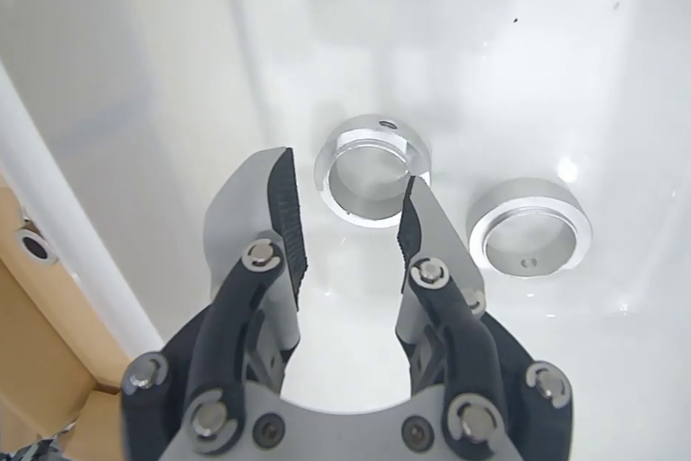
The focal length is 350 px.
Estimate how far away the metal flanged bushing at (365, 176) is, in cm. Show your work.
True size ≈ 5.0 cm
Endpoints: (336, 214), (405, 125)
Size in the image = sqrt((405 - 336)^2 + (214 - 125)^2) = 113 px
Distance from the camera = focal length * true size / size in the image = 350 * 5.0 / 113 = 15.5 cm
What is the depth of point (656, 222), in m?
0.144
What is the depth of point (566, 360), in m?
0.197
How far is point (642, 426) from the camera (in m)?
0.215
